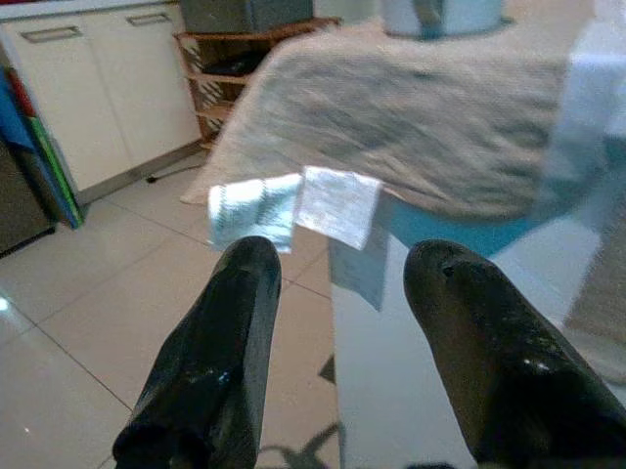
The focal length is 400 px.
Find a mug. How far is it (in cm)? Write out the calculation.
Pixel: (418, 19)
Endpoints: (383, 19), (500, 19)
Apparent size = 500 - 383 = 117 px
Real size ≈ 7.3 cm
Distance = focal length · real size / apparent size = 400 · 7.3 / 117 = 25.0 cm
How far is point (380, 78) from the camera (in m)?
0.238
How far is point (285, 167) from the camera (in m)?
0.312
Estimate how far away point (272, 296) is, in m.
0.091
